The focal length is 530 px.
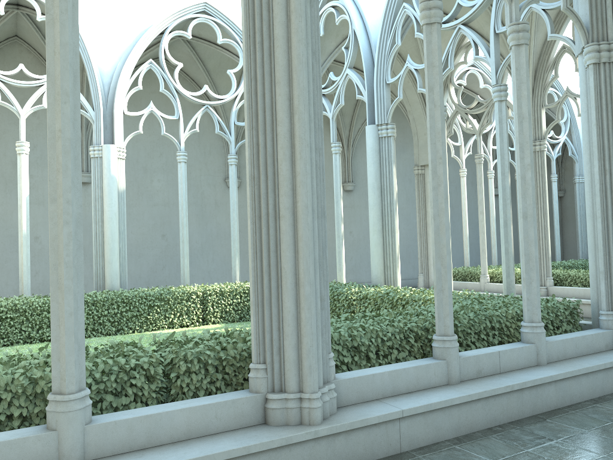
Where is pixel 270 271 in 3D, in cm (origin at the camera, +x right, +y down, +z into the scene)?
(-28, 32, 412)

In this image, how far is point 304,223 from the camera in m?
4.05

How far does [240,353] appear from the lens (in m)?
4.72

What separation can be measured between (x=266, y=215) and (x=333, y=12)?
10.3m

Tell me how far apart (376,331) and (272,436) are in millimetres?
1795

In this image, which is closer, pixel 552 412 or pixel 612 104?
pixel 552 412

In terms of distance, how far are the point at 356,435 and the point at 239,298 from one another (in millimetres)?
8164

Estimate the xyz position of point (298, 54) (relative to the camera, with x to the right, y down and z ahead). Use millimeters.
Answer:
(-62, -1356, 4097)

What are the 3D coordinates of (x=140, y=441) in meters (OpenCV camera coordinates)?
(-1.12, 1.43, 3.60)

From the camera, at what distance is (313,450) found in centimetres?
391

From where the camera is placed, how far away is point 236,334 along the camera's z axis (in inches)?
181

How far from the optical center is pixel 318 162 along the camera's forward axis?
14.3ft

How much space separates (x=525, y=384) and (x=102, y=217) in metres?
9.32

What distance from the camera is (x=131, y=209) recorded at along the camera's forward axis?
1598cm

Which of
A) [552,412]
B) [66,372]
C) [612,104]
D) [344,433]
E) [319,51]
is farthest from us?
[612,104]

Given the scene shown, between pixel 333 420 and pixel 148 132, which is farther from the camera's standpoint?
pixel 148 132

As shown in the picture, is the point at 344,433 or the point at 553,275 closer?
the point at 344,433

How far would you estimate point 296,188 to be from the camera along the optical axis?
4.09 metres

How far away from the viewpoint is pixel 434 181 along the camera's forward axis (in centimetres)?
511

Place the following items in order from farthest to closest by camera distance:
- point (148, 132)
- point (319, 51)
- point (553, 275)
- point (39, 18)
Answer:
point (148, 132), point (553, 275), point (39, 18), point (319, 51)

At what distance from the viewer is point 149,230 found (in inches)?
638

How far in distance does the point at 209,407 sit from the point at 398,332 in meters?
2.23

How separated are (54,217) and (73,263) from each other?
0.33 metres
